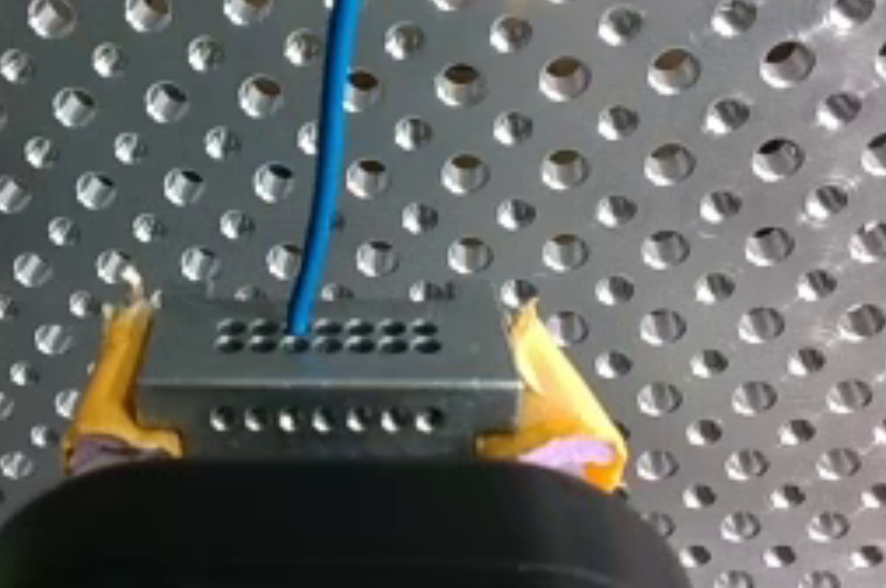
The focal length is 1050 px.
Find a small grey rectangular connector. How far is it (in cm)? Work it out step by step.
Position in the image: (393, 386)
Edge pixels: (141, 376), (520, 383)
Apparent span = √((520 − 141)² + (383 − 376)²) = 379 px
Actual span ≈ 4.1 cm
Distance from the camera = focal length × actual span ÷ apparent span = 1050 × 4.1 ÷ 379 = 11.4 cm
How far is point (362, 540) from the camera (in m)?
0.076
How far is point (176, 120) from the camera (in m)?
0.220
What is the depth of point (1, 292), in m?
0.248
